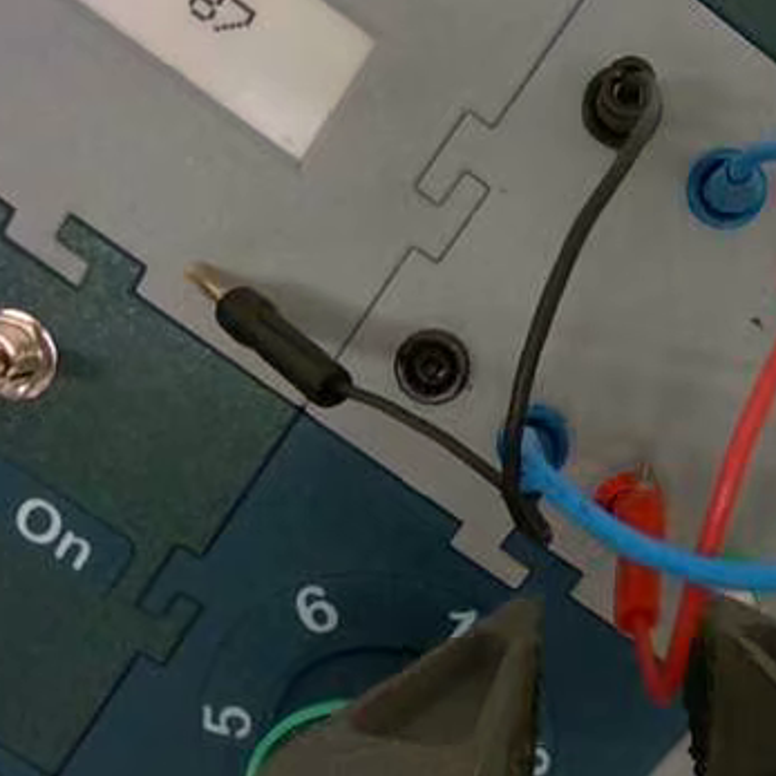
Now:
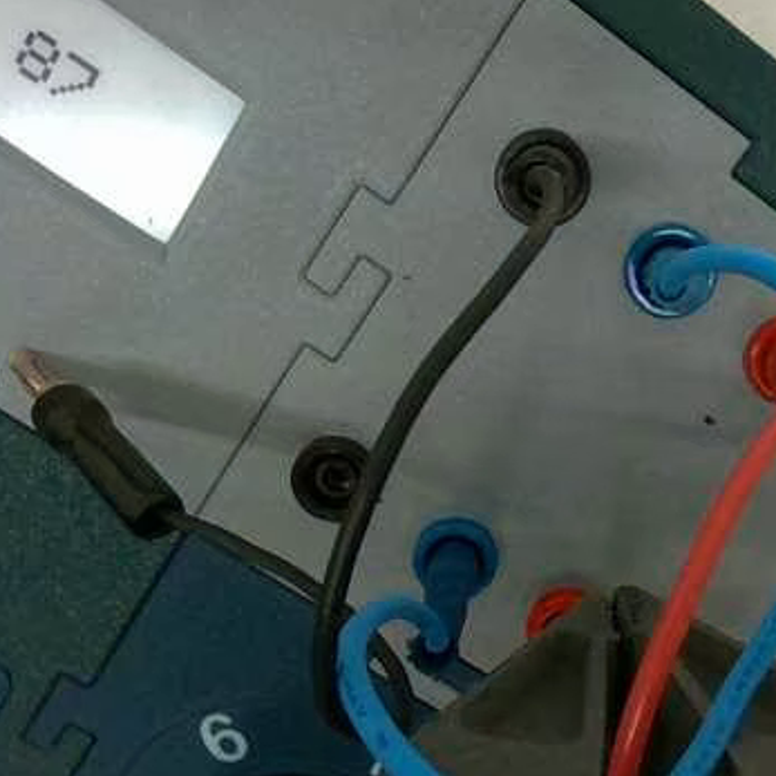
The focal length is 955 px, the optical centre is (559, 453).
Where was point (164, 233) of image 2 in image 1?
[299, 150]
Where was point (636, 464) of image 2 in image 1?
[692, 360]
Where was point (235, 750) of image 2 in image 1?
[326, 621]
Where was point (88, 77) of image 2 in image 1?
[246, 17]
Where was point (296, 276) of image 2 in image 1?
[410, 187]
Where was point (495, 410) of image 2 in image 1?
[572, 309]
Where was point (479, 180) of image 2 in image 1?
[568, 107]
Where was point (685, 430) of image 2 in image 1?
[735, 330]
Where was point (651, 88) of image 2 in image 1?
[714, 33]
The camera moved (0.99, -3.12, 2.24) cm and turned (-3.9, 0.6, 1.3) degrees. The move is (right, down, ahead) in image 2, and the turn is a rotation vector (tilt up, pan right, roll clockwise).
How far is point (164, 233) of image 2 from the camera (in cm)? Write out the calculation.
Same point in image 1: (299, 150)
Lens distortion: small
Corrected for the turn = (299, 150) rotated by (3.9, -0.6, -1.3) degrees = (274, 82)
Shift in y = 82 - 233 = -151 px
Pixels from centre = 82 - 453 = -371 px
Depth = (focal length * move down - pixels from centre * move ahead) / shift = (955 * (-3.12) - (-371) * 2.24) / (-151) = (-2979.6 - (-831.04)) / (-151) = -2148.56 / (-151) = 14.2 cm
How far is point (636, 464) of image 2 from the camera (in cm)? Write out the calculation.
Same point in image 1: (692, 360)
Lens distortion: small
Corrected for the turn = (692, 360) rotated by (3.9, -0.6, -1.3) degrees = (680, 291)
Shift in y = 291 - 464 = -173 px
Pixels from centre = 291 - 453 = -162 px
Depth = (focal length * move down - pixels from centre * move ahead) / shift = (955 * (-3.12) - (-162) * 2.24) / (-173) = (-2979.6 - (-362.88)) / (-173) = -2616.72 / (-173) = 15.1 cm
